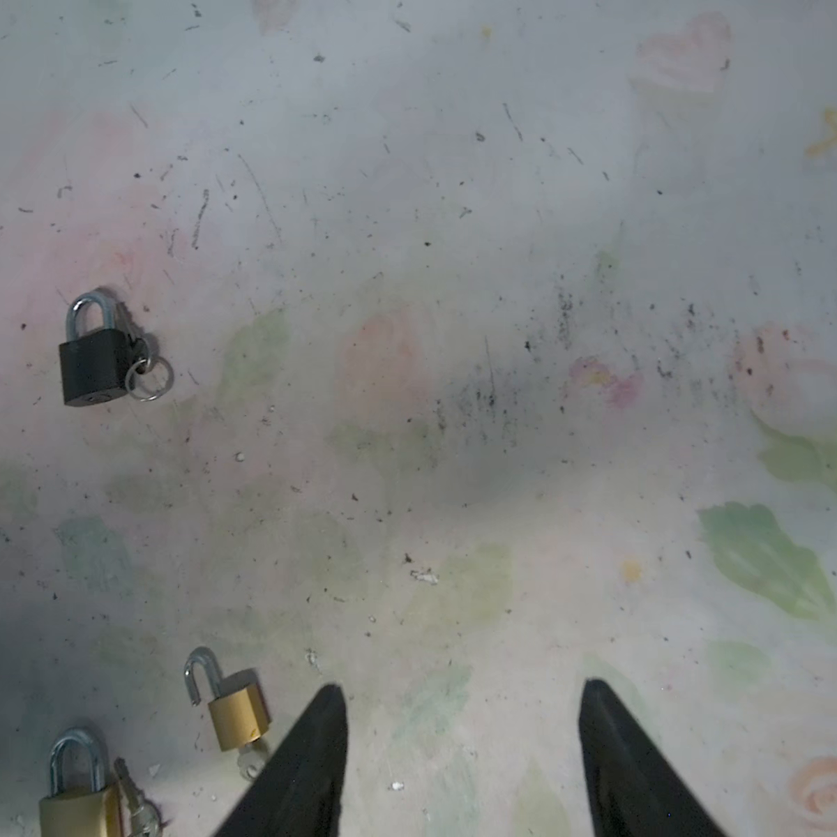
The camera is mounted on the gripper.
Q: Of the black padlock at (95,362) or the small padlock at (237,713), which one would someone be wrong to call the one on the left in this photo?
A: the small padlock
B: the black padlock
A: A
Q: If the small padlock at (237,713) were nudged slightly to the left from the camera's view, would the small padlock at (237,713) and the black padlock at (95,362) end up further apart or closer together?
A: closer together
B: further apart
A: A
Q: Calling sorted(objects, key=lambda o: o.y) on pixel coordinates with y pointing down, which is last, the black padlock at (95,362) or the small padlock at (237,713)?
A: the small padlock
B: the black padlock
A: A
